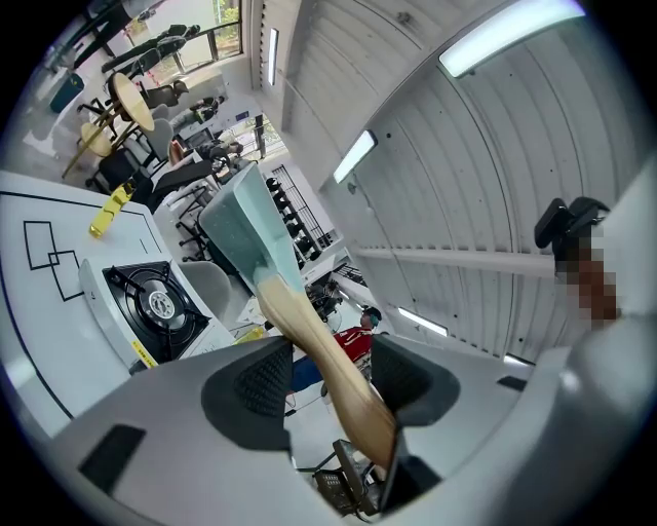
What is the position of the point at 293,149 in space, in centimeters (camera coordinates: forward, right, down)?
(347.9, -97.9, -296.2)

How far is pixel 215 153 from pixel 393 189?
215.6cm

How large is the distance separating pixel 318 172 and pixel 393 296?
3.81 meters

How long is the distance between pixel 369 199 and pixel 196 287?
2751mm

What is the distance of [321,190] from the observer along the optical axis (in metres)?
3.73

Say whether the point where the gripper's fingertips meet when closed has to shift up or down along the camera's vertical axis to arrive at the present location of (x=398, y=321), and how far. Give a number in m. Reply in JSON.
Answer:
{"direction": "down", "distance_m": 1.787}

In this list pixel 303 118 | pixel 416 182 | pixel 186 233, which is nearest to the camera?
pixel 416 182

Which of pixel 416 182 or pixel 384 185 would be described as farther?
pixel 384 185

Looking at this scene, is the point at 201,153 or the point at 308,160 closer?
the point at 201,153

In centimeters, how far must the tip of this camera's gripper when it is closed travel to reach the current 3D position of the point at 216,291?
95.6

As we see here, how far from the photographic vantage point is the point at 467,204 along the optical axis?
126.3 cm

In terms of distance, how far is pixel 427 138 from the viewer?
3.883ft

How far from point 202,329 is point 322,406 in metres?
3.49

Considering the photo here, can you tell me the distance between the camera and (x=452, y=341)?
8.512ft

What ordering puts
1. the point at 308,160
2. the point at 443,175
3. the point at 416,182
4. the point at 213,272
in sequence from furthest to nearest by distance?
the point at 308,160
the point at 416,182
the point at 443,175
the point at 213,272

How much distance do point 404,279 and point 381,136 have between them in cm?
269.8

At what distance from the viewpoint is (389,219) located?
8.290ft

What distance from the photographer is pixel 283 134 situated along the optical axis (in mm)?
3299

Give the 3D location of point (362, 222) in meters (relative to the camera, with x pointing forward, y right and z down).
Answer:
(3.333, 0.712, -0.892)

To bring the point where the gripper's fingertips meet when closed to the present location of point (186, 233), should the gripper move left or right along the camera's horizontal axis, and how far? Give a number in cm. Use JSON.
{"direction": "left", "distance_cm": 225.4}

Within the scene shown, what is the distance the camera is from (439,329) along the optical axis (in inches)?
84.89

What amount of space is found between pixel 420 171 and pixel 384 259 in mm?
2171

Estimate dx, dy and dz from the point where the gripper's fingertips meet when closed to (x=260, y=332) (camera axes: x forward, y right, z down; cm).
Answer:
(40.2, -26.4, 20.1)

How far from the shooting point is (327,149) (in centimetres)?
265.1

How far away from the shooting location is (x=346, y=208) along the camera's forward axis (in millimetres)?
3557

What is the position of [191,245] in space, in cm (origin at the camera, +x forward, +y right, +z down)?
(188.2, -210.1, -26.9)

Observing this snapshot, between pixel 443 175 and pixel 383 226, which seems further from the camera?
pixel 383 226
